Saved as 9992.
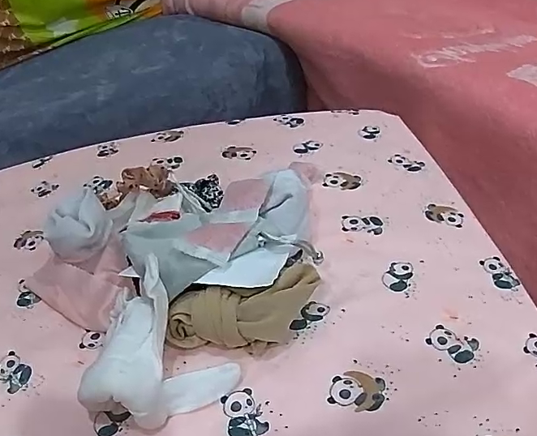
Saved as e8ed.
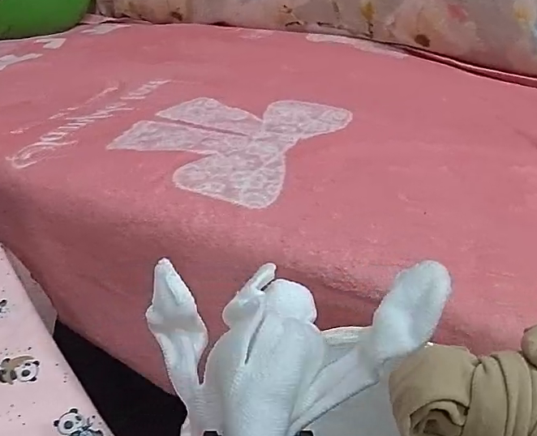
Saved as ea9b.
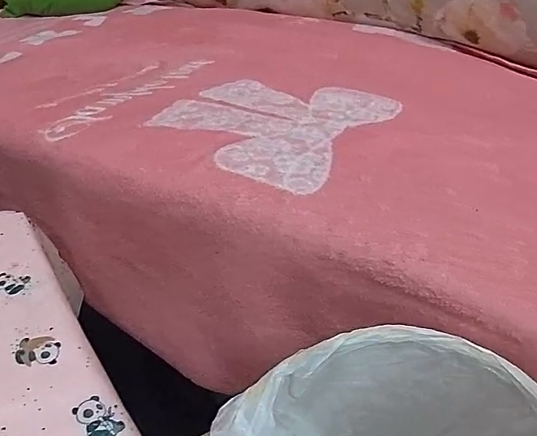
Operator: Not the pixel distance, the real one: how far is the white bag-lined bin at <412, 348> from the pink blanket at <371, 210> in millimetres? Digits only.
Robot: 124
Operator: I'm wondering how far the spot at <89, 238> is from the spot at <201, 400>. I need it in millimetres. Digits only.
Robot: 232
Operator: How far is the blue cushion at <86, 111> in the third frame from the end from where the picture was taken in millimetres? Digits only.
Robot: 694
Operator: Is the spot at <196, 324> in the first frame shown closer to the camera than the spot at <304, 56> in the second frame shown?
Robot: yes
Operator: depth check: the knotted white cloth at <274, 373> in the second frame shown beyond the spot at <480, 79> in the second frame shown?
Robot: no
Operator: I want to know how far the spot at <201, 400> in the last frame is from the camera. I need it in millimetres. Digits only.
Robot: 559
